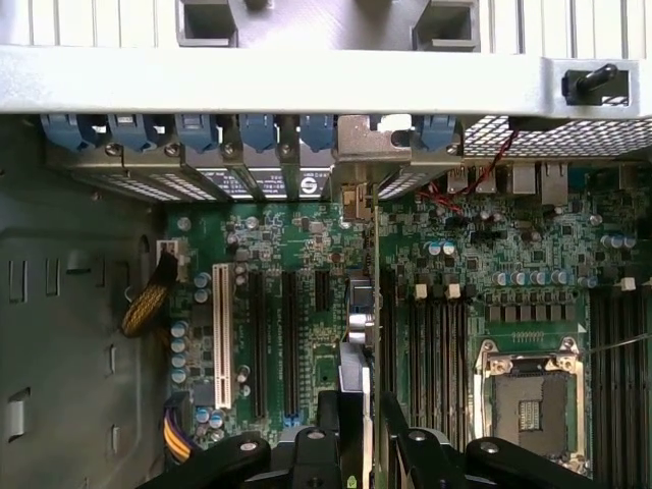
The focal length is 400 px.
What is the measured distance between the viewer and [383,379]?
0.254 meters

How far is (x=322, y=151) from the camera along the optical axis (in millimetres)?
148

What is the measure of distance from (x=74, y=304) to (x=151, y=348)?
0.274ft

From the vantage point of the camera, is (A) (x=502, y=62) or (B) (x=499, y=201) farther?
(B) (x=499, y=201)

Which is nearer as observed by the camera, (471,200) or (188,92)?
(188,92)

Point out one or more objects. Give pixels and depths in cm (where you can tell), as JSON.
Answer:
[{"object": "blue latches", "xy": [193, 129], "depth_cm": 13.1}, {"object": "gpu", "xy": [363, 337]}]

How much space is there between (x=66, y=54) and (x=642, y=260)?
1.094ft

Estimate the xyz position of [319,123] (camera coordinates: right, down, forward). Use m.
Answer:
(-0.002, -0.041, 0.132)

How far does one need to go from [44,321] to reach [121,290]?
0.062 m

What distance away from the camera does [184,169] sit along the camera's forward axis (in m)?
0.151

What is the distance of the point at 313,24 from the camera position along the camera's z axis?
0.272m

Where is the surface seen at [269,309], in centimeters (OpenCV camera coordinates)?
(-3.5, 3.8, 25.3)

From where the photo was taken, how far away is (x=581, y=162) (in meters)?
0.240

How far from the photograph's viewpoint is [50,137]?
0.420 ft

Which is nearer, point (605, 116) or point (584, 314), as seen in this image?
point (605, 116)

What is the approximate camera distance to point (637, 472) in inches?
10.50

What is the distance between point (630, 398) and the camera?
0.879 feet

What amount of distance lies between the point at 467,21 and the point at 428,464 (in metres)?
0.257
